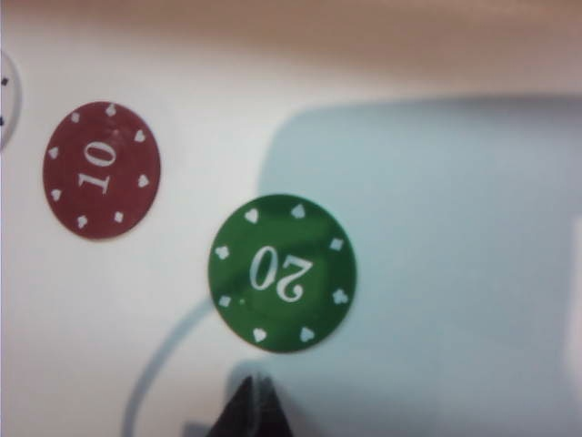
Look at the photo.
Operator: From the camera's view, which way should the green chip @ column 282, row 266 be slid if it is meant to get closer to the dark red chip @ column 102, row 158 sideways: right or left?
A: right B: left
Robot: B
Operator: If the arm was aimed at the dark red chip @ column 102, row 158 but stopped at the green chip @ column 282, row 266, on which side of its target did it miss, left or right?
A: right B: left
Robot: A
